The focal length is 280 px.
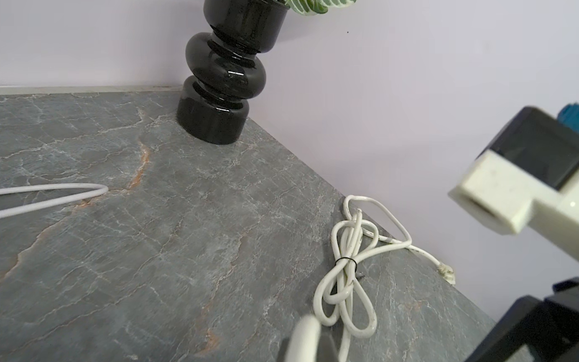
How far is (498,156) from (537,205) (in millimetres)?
24

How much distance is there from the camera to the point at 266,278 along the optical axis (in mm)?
266

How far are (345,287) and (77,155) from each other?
0.292m

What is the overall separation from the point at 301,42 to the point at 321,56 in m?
0.044

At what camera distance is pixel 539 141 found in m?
0.116

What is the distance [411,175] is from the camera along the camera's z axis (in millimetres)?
467

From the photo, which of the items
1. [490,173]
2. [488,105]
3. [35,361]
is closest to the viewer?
[490,173]

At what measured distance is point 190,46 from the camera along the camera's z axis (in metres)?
0.349

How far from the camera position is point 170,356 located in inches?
7.25

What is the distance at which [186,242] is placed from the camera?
257 mm

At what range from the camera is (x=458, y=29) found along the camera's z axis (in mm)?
403

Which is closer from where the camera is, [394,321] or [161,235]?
[161,235]

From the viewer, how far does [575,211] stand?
0.348ft

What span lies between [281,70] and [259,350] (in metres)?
0.437

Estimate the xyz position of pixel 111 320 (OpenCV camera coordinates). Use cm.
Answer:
(-11.7, 8.6, 18.5)

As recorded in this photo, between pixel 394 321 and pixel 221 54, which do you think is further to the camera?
pixel 221 54

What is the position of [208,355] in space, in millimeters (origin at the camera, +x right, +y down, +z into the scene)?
(-57, 115, 195)

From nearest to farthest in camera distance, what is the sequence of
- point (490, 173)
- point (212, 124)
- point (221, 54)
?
1. point (490, 173)
2. point (221, 54)
3. point (212, 124)

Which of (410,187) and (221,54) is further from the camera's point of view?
(410,187)

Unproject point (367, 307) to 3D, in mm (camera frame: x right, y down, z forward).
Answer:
(81, 123, 284)

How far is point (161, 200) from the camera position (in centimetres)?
27.9

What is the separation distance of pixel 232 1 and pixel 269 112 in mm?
246

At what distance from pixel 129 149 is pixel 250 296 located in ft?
0.657
